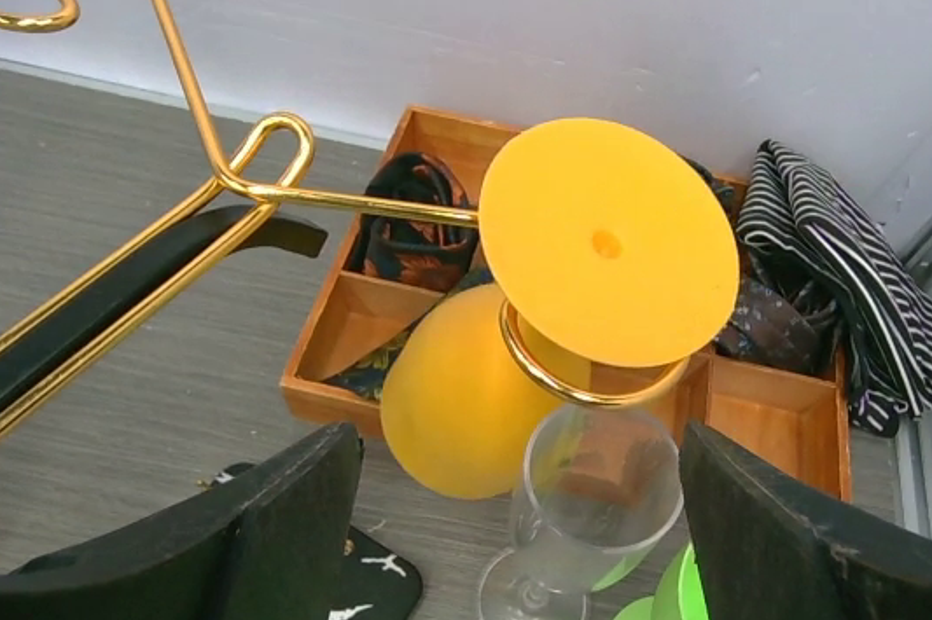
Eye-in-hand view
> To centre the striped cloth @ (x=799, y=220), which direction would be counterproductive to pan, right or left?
left
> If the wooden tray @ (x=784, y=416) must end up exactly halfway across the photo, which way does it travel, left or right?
left
